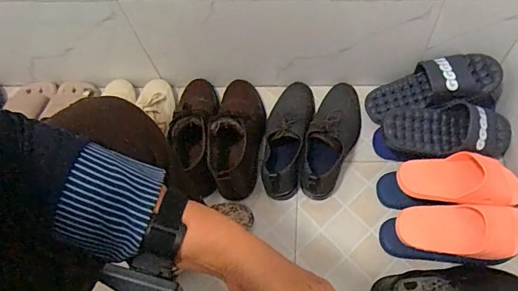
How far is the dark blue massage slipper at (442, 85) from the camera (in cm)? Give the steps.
Opposite edges: (366, 97), (503, 76)
Actual size across the line of sight ≈ 28.9 cm
Size in pixels = √((503 - 366)² + (97 - 76)²) = 139 px
Focal length ≈ 410 px
Depth = focal length · actual size / size in pixels = 410 · 28.9 / 139 = 85.2 cm
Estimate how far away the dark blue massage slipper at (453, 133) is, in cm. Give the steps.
Opposite edges: (380, 129), (511, 129)
Actual size across the line of sight ≈ 26.0 cm
Size in pixels = 511 - 380 = 131 px
Depth = focal length · actual size / size in pixels = 410 · 26.0 / 131 = 81.4 cm
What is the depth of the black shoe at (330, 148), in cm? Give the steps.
Opposite edges: (354, 87), (303, 192)
Actual size across the line of sight ≈ 24.5 cm
Size in pixels = √((354 - 303)² + (192 - 87)²) = 117 px
Depth = focal length · actual size / size in pixels = 410 · 24.5 / 117 = 85.9 cm
